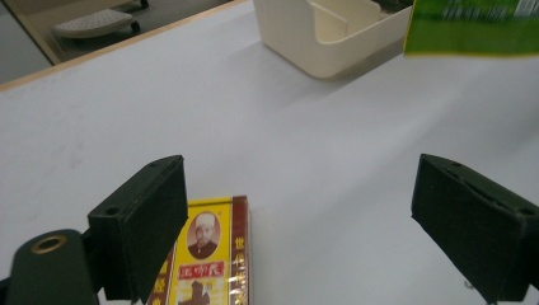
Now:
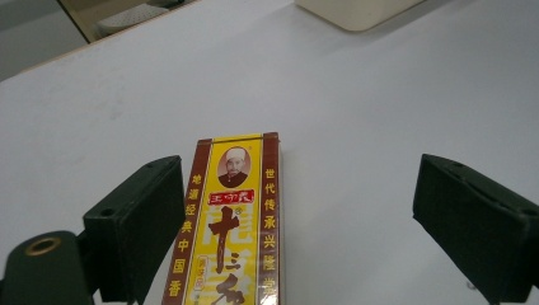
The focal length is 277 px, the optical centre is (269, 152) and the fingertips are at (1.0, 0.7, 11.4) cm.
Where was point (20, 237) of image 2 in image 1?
out of view
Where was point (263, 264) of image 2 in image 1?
out of view
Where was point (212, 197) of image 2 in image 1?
[182, 271]
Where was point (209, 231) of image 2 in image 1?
out of view
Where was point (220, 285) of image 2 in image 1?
out of view
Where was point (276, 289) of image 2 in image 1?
out of view
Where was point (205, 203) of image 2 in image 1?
[174, 278]
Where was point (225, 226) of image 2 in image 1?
[196, 304]
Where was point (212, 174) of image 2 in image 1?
[182, 244]
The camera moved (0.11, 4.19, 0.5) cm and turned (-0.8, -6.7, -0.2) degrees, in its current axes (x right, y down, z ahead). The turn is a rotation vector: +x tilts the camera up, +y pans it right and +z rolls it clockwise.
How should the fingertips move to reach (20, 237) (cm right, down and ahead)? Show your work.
Same point in image 1: out of view, so can't triangulate
Estimated depth ≈ 19.9 cm
Right of the camera ≈ -18.1 cm
Down from the camera ≈ 6.1 cm
From the fingertips = (right, down, depth) - fingertips = (-18.1, 6.1, 19.9) - (1.0, 0.7, 11.4) = (-19.1, 5.4, 8.5) cm
Would the fingertips close on that exact spot? no
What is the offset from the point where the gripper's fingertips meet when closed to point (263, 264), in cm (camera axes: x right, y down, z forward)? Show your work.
Same point in image 1: out of view, so can't triangulate
Estimated depth ≈ 13.8 cm
Right of the camera = (x - centre x) · depth / focal length = (263 - 269) · 13.8 / 277 = -0.3 cm
Down from the camera = (y - centre y) · depth / focal length = (264 - 152) · 13.8 / 277 = 5.6 cm
From the fingertips = (right, down, depth) - fingertips = (-0.3, 5.6, 13.8) - (1.0, 0.7, 11.4) = (-1.3, 4.9, 2.4) cm
Would the fingertips close on that exact spot? no
